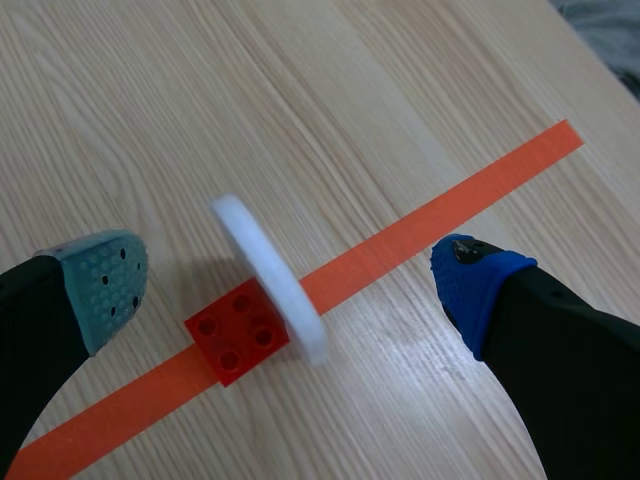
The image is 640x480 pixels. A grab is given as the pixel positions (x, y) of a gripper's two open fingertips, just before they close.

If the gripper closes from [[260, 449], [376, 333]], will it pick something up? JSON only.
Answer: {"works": false, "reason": "misses"}

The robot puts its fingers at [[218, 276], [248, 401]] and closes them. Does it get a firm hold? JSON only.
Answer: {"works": true}

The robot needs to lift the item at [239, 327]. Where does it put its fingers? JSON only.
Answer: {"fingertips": [[213, 221], [267, 380]]}

